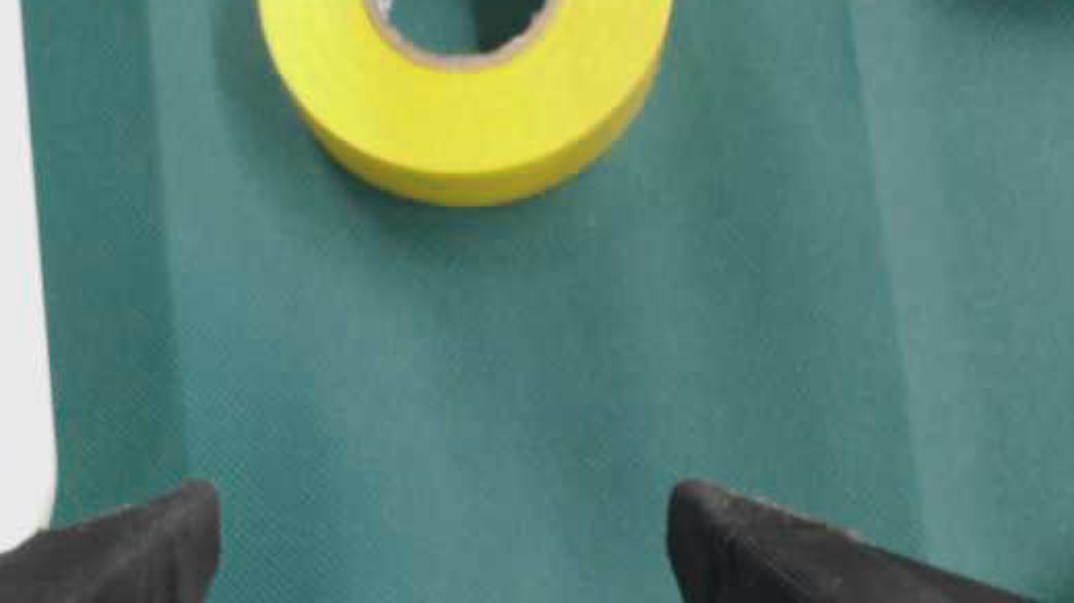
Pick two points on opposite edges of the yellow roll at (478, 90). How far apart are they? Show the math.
True size: about 6.4 cm
Endpoints: (288, 90), (647, 90)
Apparent size = 647 - 288 = 359 px
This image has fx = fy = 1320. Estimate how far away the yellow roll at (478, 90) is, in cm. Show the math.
Depth = focal length * true size / apparent size = 1320 * 6.4 / 359 = 23.5 cm
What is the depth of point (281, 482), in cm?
24.2
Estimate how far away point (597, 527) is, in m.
0.24
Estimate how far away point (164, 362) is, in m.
0.25
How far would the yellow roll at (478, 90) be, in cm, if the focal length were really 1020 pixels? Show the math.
Depth = focal length * true size / apparent size = 1020 * 6.4 / 359 = 18.2 cm
